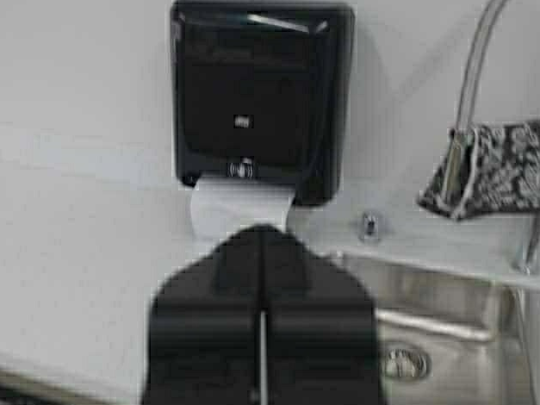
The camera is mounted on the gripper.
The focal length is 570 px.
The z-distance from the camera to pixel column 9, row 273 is 93cm.
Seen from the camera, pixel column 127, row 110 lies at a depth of 120cm.
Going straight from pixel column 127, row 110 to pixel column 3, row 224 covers 33cm.
